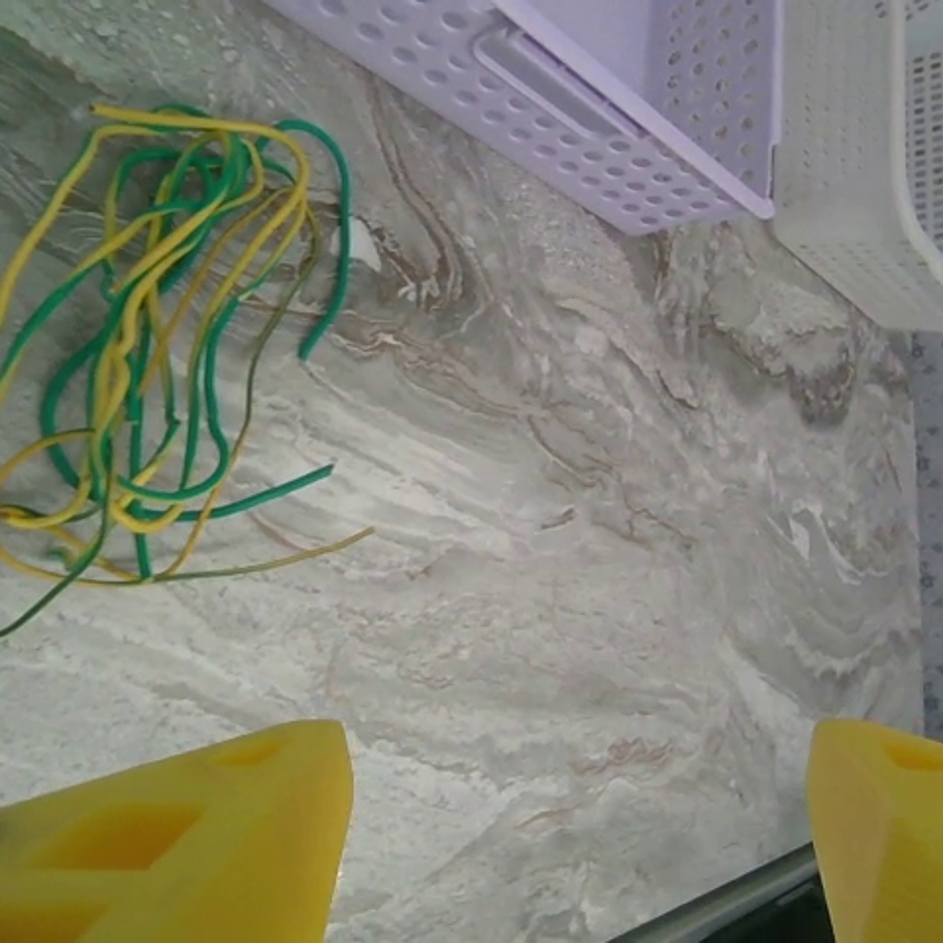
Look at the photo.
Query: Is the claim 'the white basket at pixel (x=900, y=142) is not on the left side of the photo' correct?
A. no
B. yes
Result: B. yes
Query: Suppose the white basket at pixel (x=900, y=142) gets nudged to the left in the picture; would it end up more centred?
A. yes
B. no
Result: A. yes
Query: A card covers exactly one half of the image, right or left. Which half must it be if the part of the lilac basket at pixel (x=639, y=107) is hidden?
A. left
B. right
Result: B. right
